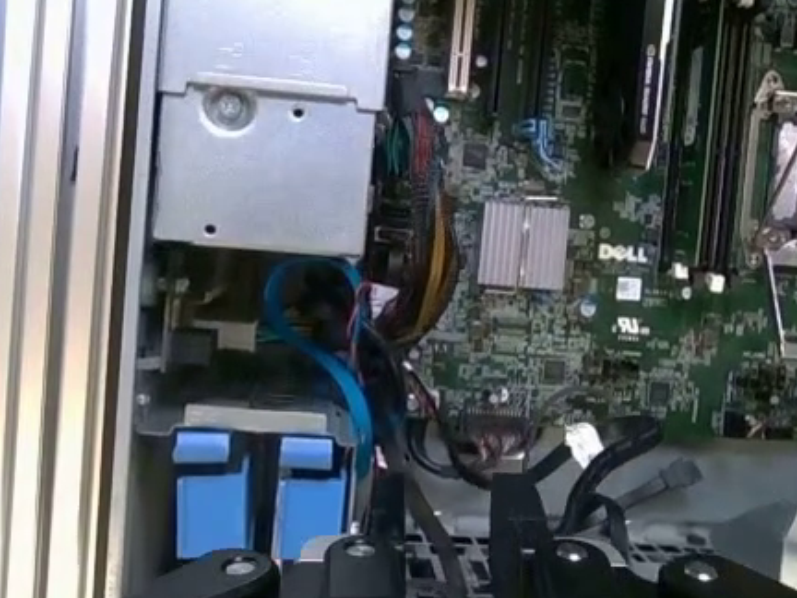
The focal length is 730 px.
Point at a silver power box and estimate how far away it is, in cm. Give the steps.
Position in the image: (270, 141)
Opposite edges: (165, 26), (387, 43)
Apparent size = √((387 - 165)² + (43 - 26)²) = 223 px
Physical size ≈ 6.4 cm
Depth = focal length × physical size / apparent size = 730 × 6.4 / 223 = 21.0 cm
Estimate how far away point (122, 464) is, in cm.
21.3
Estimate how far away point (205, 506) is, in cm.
22.7
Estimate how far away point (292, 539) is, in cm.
23.0
